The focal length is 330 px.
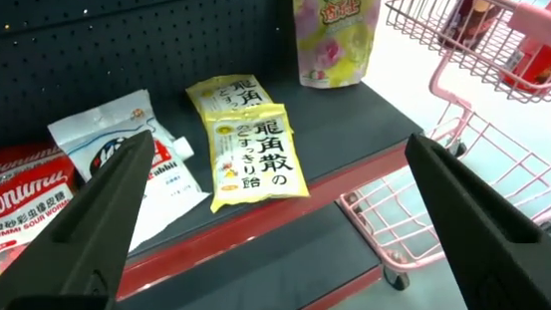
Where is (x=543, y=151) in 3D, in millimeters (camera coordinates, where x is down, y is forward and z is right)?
(-16, 1392, 1092)

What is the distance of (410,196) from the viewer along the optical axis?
111.3 cm

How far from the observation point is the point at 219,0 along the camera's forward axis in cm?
53.3

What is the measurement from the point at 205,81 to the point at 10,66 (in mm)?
298

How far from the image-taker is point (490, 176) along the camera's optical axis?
4.133 ft

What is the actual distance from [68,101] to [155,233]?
0.28m

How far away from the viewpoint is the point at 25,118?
19.30 inches

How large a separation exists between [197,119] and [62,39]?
226 millimetres

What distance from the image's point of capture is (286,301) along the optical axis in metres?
0.74

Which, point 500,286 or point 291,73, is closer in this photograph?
point 500,286

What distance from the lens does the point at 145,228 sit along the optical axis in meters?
0.40

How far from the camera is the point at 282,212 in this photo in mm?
455

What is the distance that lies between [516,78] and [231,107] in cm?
41.5

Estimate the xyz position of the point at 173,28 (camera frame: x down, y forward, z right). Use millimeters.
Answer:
(-205, 523, -166)

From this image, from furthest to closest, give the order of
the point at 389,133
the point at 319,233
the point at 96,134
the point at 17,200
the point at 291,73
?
the point at 319,233 > the point at 291,73 > the point at 389,133 > the point at 96,134 > the point at 17,200

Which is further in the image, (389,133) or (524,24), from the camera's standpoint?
(389,133)

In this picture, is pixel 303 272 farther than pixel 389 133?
Yes

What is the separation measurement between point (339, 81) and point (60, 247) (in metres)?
0.59

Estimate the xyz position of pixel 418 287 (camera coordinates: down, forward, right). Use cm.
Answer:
(36.5, 91.3, 39.2)

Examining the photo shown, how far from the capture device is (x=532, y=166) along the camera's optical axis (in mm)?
1312

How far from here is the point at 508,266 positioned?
7.9 cm

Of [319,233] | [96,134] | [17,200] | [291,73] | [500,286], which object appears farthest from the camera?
[319,233]

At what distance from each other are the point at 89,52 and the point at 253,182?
1.051 ft
